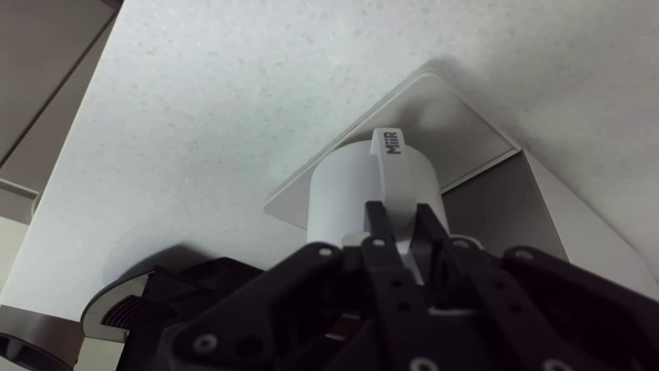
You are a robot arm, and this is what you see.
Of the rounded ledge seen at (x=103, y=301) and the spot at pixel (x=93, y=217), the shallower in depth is the spot at pixel (x=93, y=217).
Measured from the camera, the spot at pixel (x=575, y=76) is 0.24 m away.
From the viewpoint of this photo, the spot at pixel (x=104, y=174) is 0.33 m away.
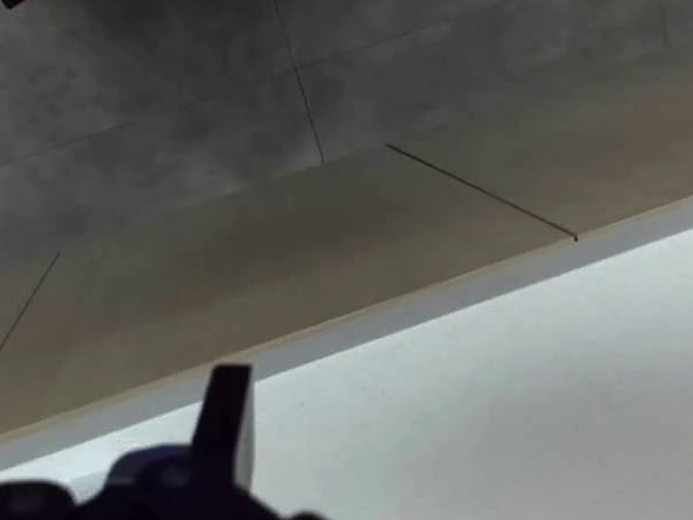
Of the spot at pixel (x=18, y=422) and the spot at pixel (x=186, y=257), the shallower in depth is the spot at pixel (x=18, y=422).
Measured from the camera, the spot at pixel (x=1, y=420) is 0.60 m away.
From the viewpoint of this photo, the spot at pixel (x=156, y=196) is 1.30 m away.
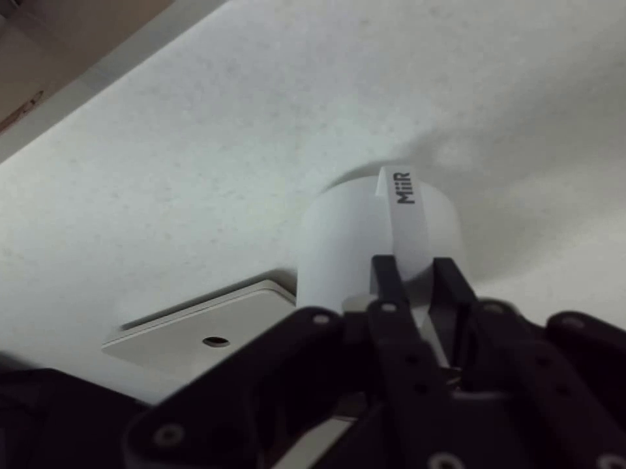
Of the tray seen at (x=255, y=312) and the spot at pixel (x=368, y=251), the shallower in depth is the spot at pixel (x=368, y=251).
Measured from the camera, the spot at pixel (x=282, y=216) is 0.28 m away.
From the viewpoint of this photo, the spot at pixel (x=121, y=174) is 0.26 m away.
